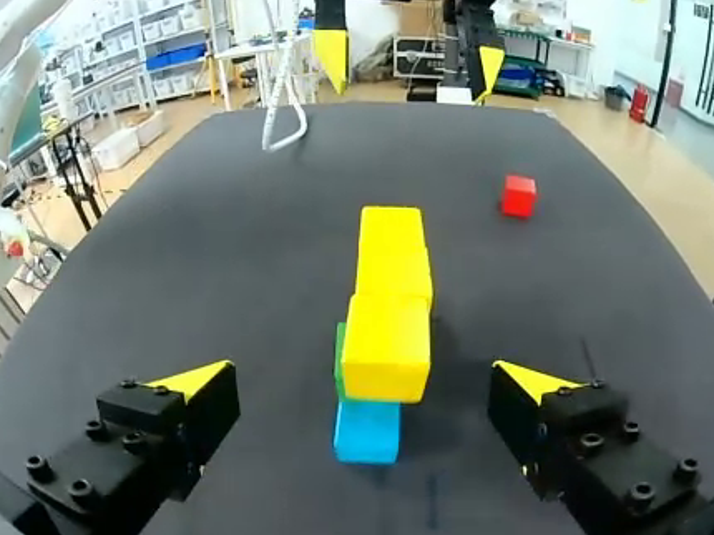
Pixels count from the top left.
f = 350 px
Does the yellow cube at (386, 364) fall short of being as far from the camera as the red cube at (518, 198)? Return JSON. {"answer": "yes"}
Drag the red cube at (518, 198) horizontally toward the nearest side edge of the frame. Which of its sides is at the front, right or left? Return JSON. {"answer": "right"}
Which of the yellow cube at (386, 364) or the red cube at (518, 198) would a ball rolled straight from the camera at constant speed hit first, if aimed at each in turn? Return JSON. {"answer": "the yellow cube"}
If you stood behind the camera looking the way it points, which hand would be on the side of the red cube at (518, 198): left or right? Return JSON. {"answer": "right"}
